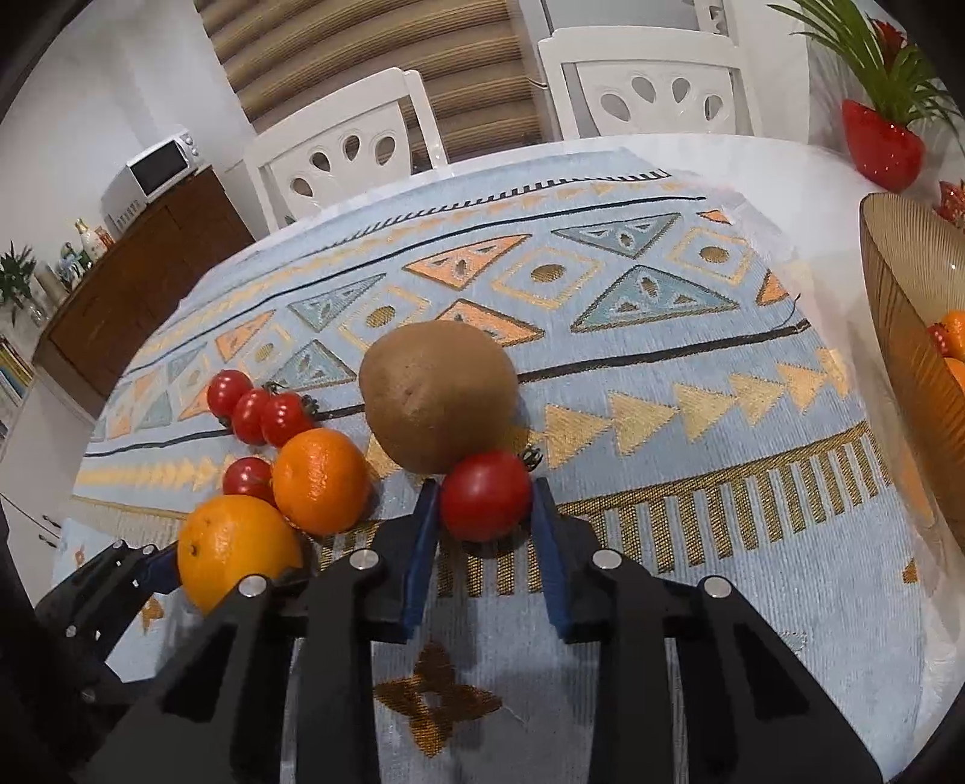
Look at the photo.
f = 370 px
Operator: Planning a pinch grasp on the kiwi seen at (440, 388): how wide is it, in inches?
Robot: about 2.1 inches
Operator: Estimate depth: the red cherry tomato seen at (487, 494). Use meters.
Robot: about 0.108 meters
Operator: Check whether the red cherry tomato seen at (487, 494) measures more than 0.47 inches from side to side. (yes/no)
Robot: yes
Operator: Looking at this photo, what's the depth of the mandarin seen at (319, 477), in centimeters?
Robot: about 12.2 centimeters
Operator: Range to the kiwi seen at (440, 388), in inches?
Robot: about 4.5 inches
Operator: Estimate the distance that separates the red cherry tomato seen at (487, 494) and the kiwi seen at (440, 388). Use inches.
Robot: about 1.4 inches
